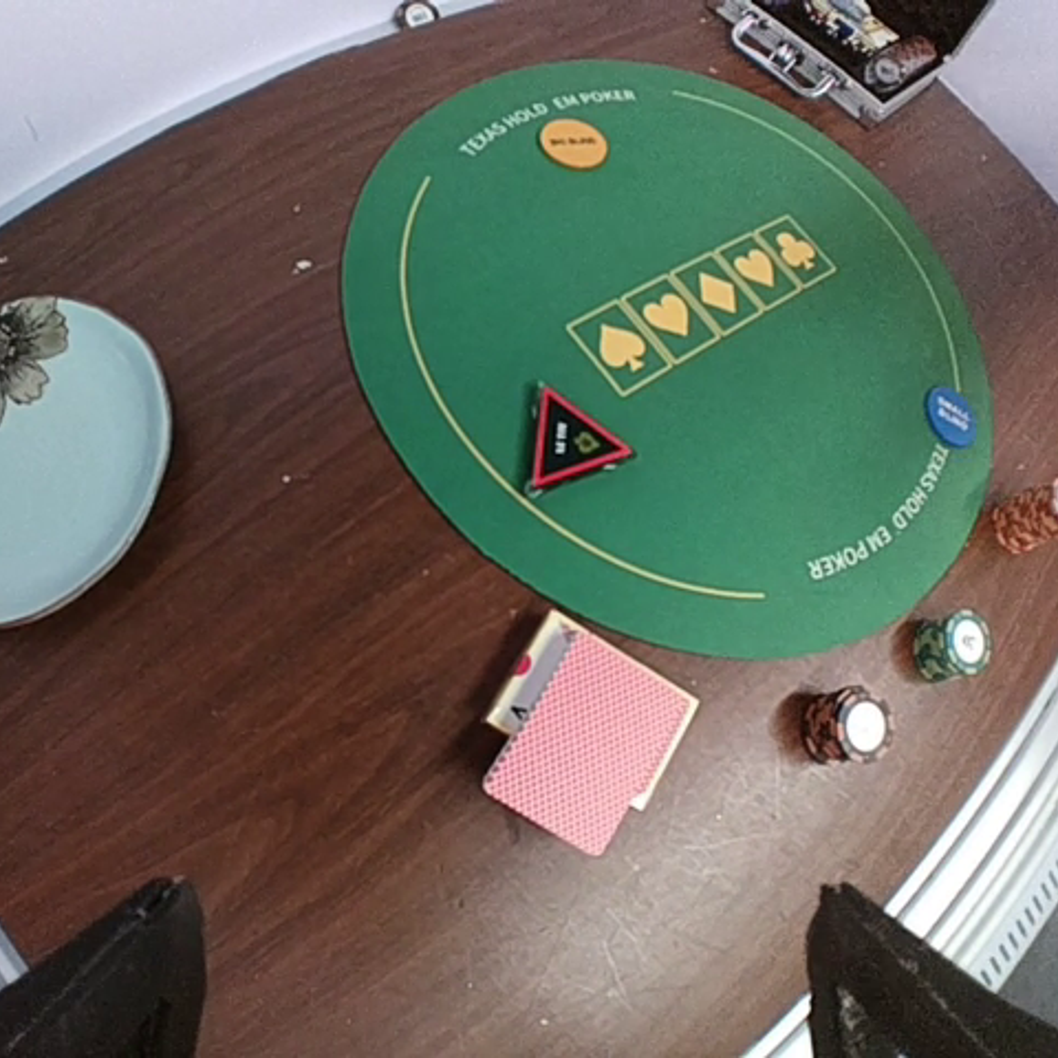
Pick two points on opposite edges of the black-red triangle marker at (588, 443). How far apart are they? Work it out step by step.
True size ≈ 5.3 cm
Edges: (533, 439), (628, 447)
Size in the image = √((628 - 533)² + (447 - 439)²) = 95 px
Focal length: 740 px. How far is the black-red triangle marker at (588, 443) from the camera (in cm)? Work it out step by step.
Depth = focal length · true size / size in the image = 740 · 5.3 / 95 = 41.3 cm
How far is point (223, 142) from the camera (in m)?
0.445
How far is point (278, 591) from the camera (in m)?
0.370
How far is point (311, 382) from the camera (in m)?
0.403
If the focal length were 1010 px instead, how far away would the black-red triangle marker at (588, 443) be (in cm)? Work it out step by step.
Depth = focal length · true size / size in the image = 1010 · 5.3 / 95 = 56.3 cm
